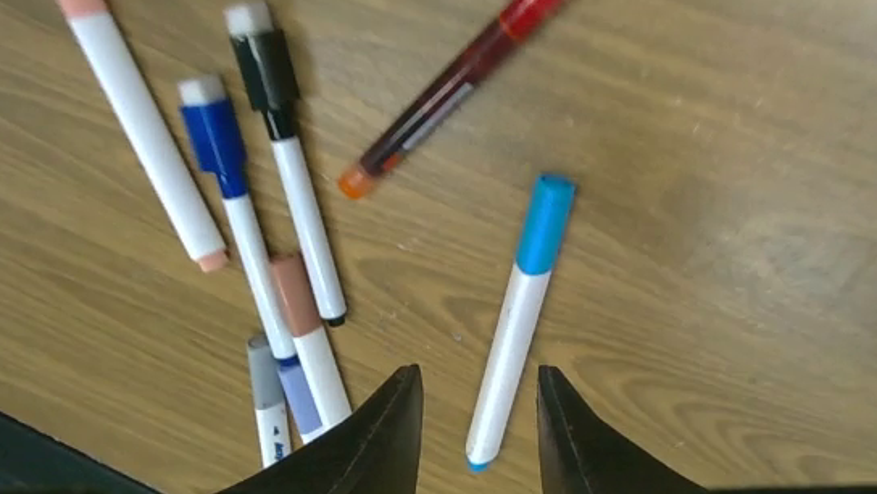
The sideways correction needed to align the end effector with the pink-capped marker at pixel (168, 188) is 114 millimeters left.
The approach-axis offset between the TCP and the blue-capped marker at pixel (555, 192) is 64 millimeters.
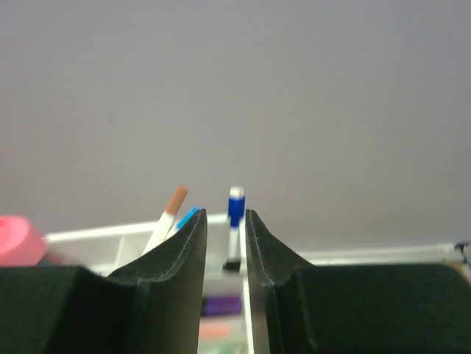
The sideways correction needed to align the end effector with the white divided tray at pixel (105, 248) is 136 millimeters left.
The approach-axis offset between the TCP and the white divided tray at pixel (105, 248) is 62 millimeters.
